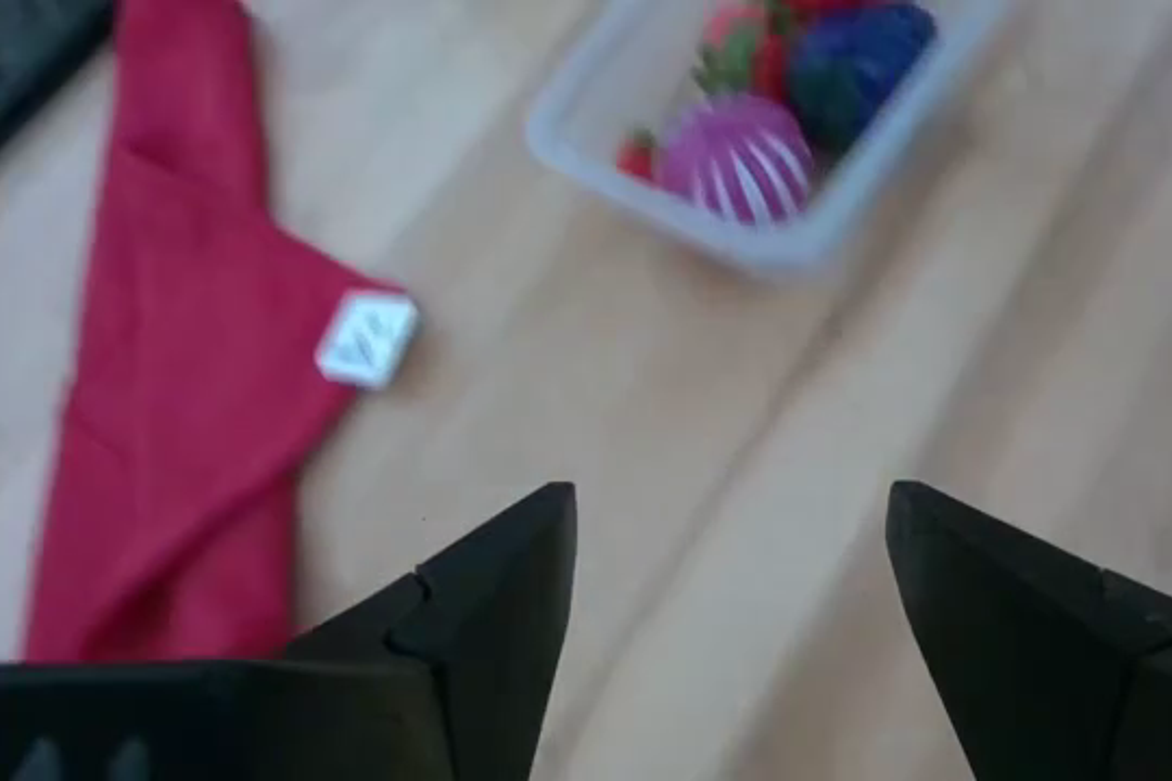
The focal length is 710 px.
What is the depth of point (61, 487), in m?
0.28
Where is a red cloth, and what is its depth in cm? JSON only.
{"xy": [202, 404], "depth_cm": 28.5}
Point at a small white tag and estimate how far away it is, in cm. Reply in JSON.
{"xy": [372, 328], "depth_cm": 27.3}
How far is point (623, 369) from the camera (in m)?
0.26
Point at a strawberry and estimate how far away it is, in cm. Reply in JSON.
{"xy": [637, 152], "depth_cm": 27.0}
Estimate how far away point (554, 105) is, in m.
0.24
